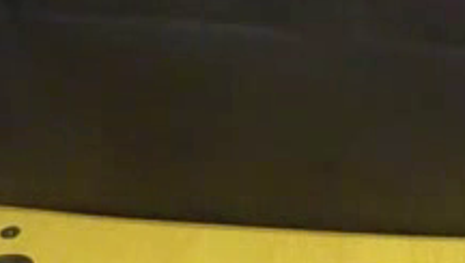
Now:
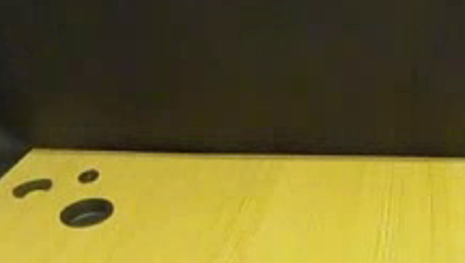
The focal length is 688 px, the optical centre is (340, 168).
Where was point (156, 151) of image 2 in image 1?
[75, 213]
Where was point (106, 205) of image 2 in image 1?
[26, 261]
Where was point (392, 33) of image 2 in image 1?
[307, 111]
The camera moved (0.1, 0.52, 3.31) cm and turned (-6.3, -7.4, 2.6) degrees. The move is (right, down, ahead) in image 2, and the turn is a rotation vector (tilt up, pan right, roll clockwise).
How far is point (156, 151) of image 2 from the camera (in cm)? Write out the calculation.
In image 1: (75, 213)
Lens distortion: too large to triangulate
Depth ~ 70.8 cm
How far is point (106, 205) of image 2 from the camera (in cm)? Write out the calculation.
In image 1: (26, 261)
Lens distortion: too large to triangulate
Depth ~ 63.1 cm
